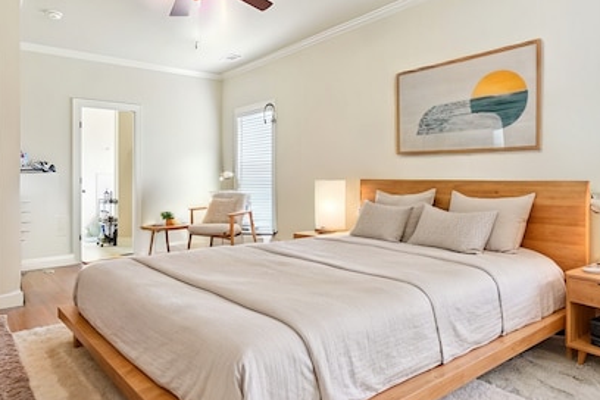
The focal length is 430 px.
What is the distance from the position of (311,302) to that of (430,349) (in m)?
0.63

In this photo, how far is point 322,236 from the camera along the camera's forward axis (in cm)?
406

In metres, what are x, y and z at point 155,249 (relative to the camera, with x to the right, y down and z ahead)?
(-2.13, 0.72, 6.43)

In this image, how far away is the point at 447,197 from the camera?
3670mm

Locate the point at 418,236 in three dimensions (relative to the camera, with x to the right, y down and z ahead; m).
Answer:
(0.90, 0.27, 3.31)

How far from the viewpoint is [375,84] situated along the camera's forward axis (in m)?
4.40

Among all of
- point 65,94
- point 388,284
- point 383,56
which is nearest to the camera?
point 388,284

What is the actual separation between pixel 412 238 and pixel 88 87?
4765mm

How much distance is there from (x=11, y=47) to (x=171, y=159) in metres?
2.94

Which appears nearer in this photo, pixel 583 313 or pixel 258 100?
pixel 583 313

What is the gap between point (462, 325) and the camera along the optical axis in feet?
7.17

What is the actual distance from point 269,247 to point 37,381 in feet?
5.32

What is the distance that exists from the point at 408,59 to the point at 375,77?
0.42m

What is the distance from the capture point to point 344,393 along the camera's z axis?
1670 millimetres

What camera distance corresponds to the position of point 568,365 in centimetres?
264

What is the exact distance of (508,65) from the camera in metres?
3.33

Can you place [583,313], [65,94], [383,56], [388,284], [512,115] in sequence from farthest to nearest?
[65,94]
[383,56]
[512,115]
[583,313]
[388,284]

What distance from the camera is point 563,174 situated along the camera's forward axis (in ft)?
10.1

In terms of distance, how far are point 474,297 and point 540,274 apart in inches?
29.9

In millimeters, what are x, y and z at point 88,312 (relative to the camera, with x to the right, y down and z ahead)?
(-1266, 671, 2630)

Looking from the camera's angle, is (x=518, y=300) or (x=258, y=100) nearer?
(x=518, y=300)

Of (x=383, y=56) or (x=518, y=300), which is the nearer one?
(x=518, y=300)

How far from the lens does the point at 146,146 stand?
628 cm
